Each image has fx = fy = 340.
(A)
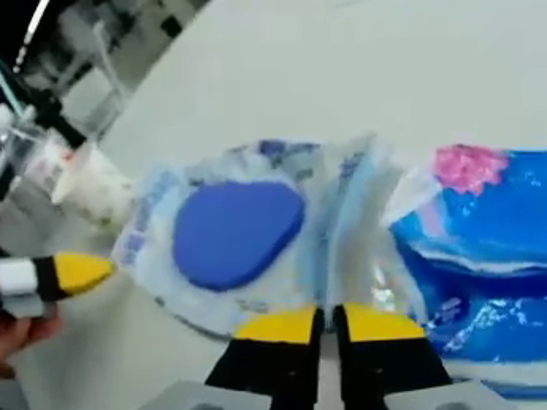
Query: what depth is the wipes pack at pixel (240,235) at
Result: about 7.8 inches
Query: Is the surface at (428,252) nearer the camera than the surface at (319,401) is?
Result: yes
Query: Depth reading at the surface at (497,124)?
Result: about 5.6 inches
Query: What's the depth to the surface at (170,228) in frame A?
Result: about 10.0 inches
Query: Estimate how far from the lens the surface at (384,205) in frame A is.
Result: about 5.1 inches
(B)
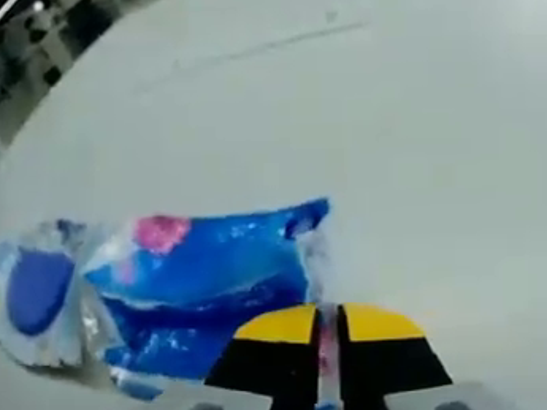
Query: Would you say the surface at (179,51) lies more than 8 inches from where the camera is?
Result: yes
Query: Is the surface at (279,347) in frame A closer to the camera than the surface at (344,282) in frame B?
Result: yes
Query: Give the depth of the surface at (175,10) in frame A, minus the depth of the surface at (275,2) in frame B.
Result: 119.9 inches
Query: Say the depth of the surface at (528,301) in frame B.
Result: about 4.2 inches
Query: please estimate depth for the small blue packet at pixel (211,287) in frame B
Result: about 5.5 inches
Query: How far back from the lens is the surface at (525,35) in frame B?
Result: about 7.5 inches
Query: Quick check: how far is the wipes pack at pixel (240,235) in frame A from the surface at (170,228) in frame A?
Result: about 3.3 inches
